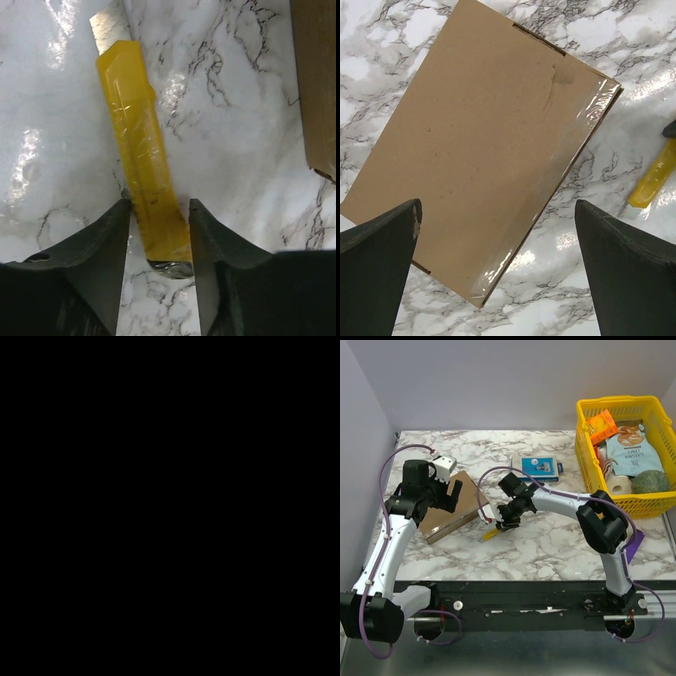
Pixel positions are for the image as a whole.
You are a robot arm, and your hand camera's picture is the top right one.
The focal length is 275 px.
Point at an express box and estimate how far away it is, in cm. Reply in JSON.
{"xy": [478, 148], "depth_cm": 27.2}
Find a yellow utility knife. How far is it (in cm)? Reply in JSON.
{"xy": [660, 171], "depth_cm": 30.6}
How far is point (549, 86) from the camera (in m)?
0.264
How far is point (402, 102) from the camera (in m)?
0.280
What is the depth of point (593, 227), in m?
0.119
